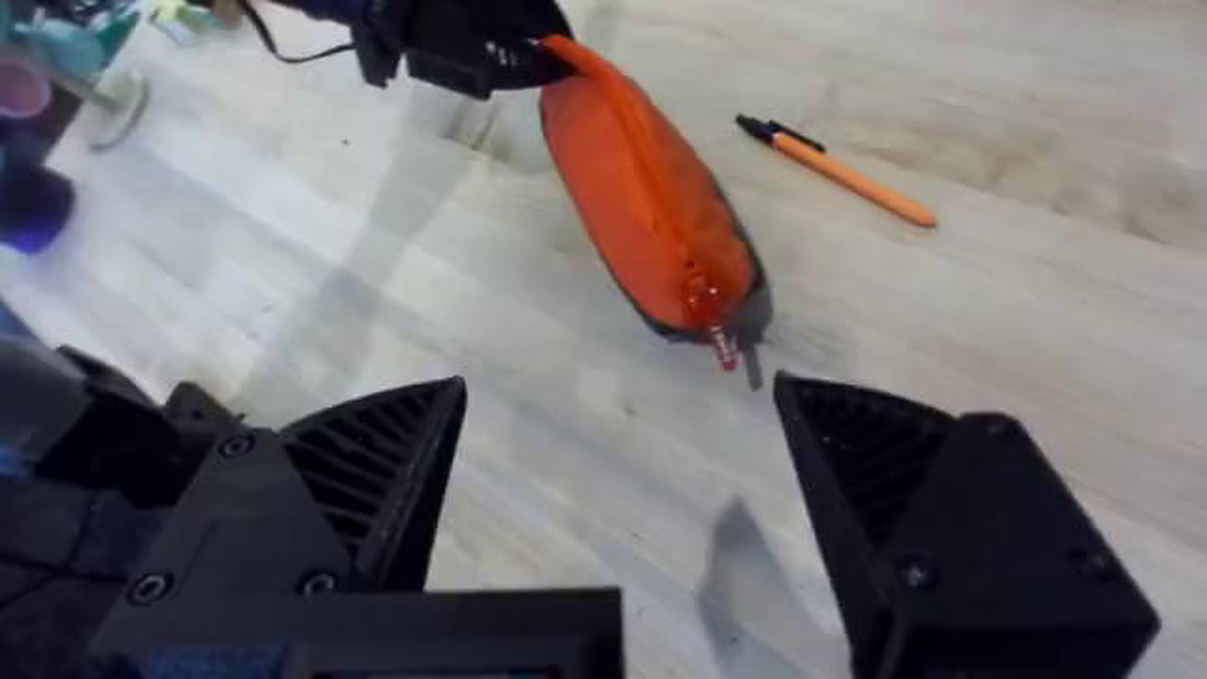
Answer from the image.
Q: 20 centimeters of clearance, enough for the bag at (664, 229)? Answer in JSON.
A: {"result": true}
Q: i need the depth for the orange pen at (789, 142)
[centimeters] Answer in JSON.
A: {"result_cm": 44.4}
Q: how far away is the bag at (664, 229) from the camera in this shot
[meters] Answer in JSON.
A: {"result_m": 0.364}
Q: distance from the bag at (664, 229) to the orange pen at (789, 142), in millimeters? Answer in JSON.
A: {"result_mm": 135}
